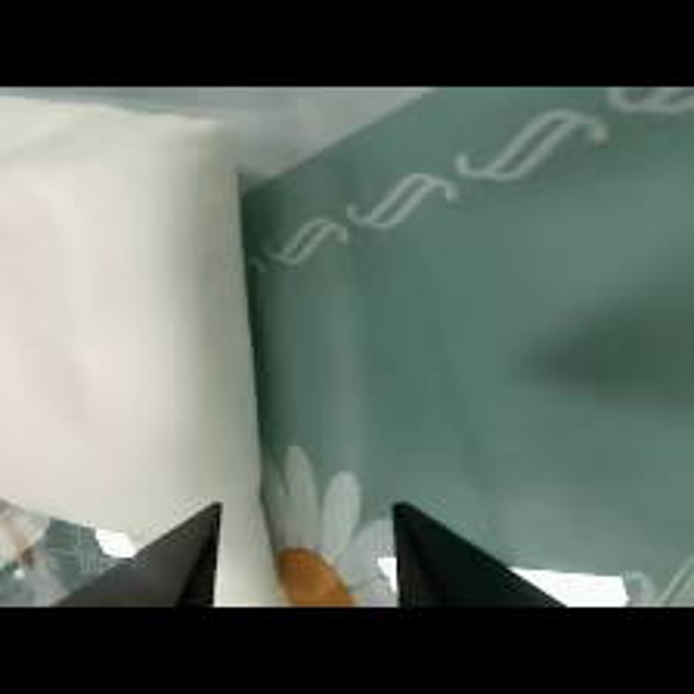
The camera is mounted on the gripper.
measured depth of the spot at column 190, row 128 ... 20.7 centimeters.
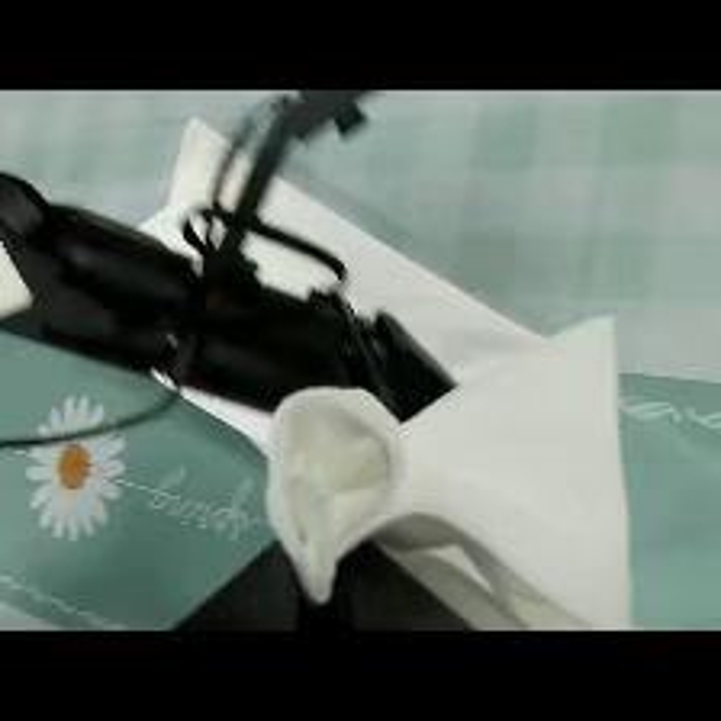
measured depth of the spot at column 497, row 201 ... 46.1 centimeters.
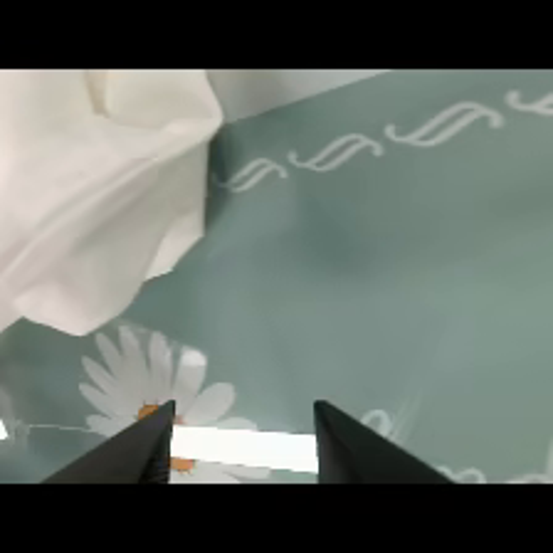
measured depth of the spot at column 497, row 428 ... 19.1 centimeters.
